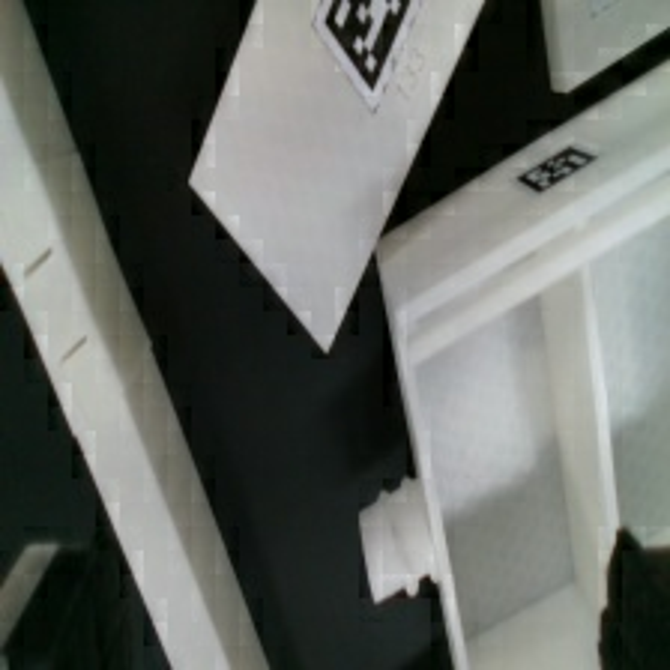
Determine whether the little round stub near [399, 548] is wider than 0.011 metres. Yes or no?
Yes
